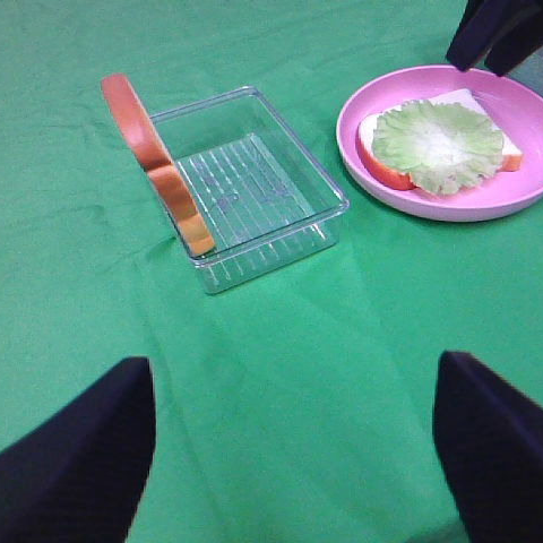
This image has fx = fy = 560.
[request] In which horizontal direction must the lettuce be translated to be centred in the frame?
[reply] left
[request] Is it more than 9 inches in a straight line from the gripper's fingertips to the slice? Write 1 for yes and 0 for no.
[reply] 1
